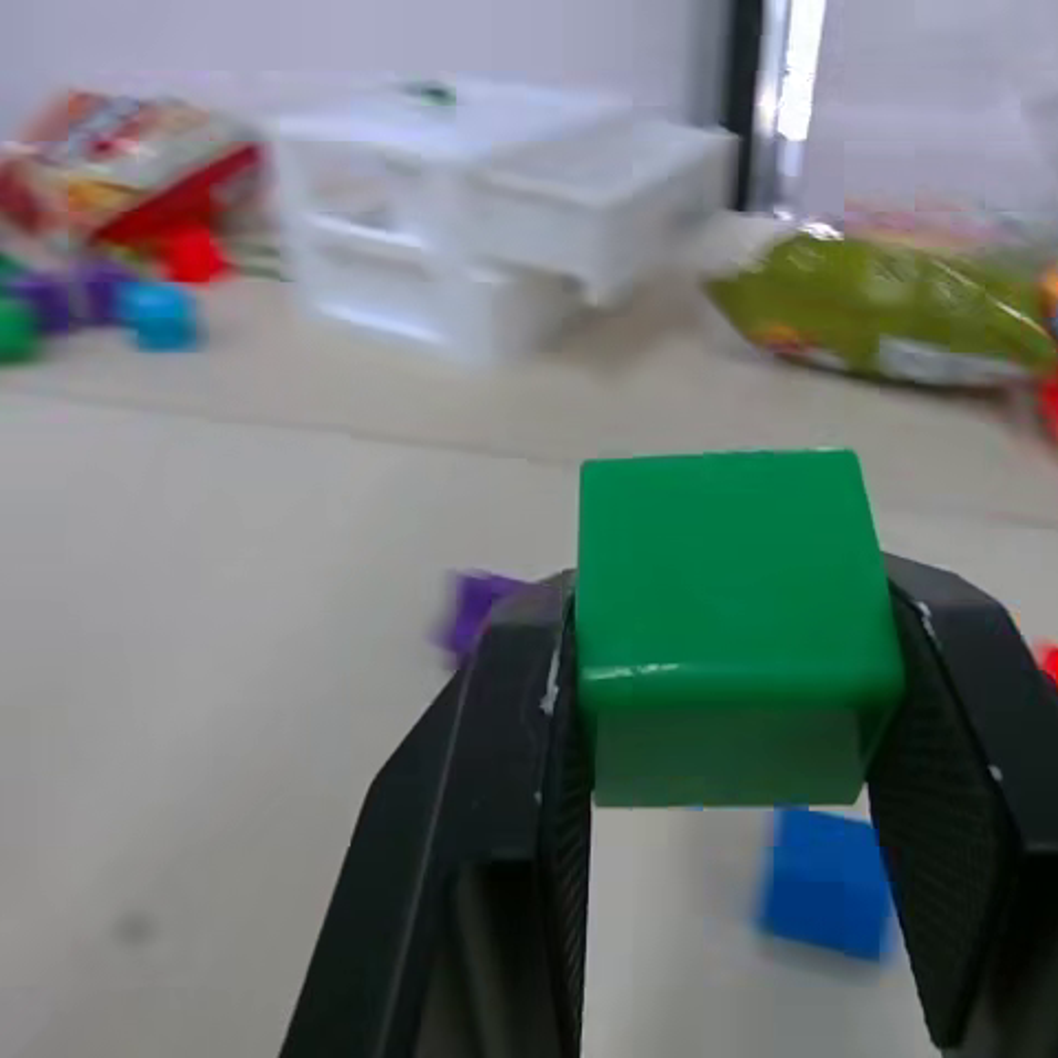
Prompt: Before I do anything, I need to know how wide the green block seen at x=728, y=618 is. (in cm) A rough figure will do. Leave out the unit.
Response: 3

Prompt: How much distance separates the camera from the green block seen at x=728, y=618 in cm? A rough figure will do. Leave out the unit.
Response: 8

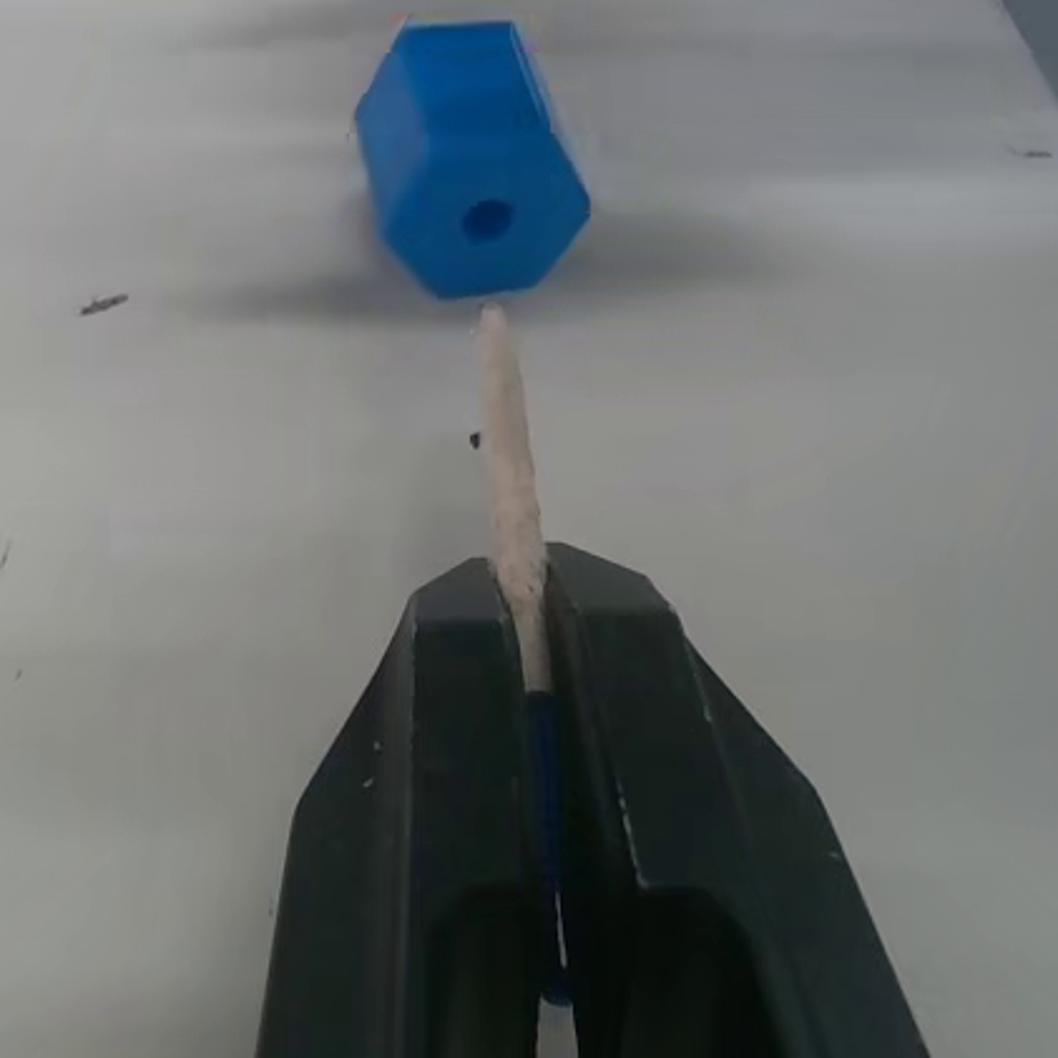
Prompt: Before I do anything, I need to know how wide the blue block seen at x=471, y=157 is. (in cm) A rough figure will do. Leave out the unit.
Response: 3

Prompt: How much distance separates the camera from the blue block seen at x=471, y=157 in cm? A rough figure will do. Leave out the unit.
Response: 13

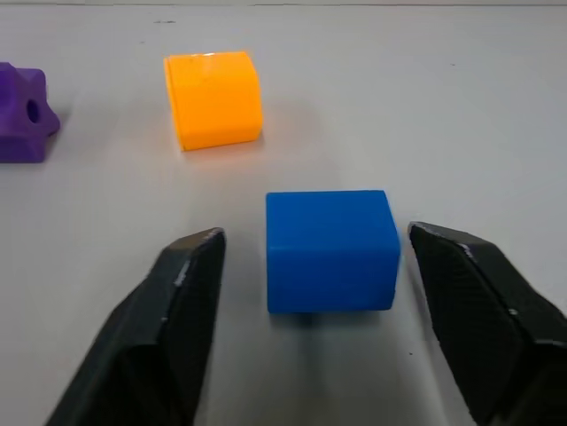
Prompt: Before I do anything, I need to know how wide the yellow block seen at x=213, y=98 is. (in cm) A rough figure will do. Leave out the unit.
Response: 3

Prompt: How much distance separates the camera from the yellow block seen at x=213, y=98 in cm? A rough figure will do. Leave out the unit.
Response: 13

